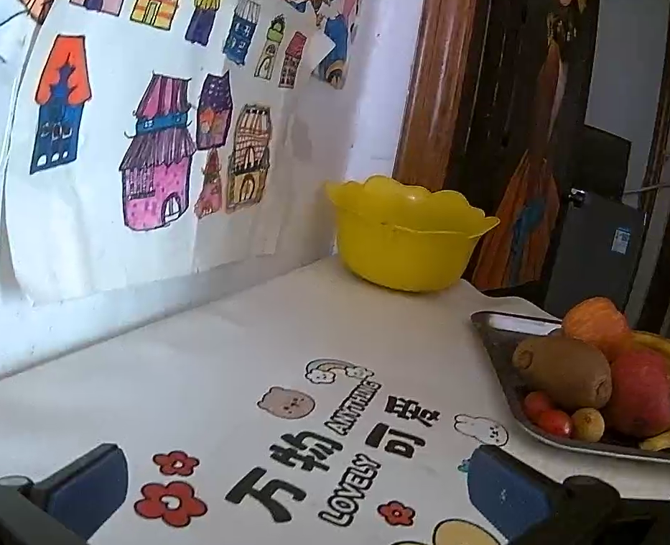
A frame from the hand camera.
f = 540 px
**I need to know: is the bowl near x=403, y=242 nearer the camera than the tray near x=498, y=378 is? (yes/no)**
No

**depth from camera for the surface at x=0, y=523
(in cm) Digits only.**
7

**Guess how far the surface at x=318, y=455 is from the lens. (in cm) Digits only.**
27

